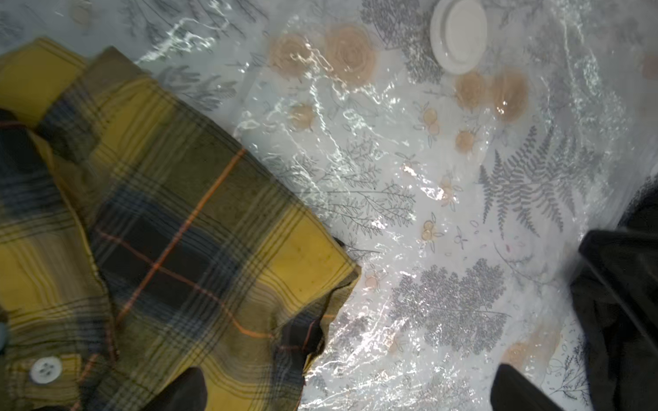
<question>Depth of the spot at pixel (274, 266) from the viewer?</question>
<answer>17.0 centimeters or so.</answer>
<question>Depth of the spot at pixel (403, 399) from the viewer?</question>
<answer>26.3 centimeters or so.</answer>
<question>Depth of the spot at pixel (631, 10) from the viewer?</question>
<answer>27.6 centimeters or so.</answer>
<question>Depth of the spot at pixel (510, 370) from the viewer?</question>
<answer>8.6 centimeters or so.</answer>
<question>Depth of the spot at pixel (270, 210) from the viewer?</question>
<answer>16.9 centimeters or so.</answer>
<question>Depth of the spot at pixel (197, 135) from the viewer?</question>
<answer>16.4 centimeters or so.</answer>
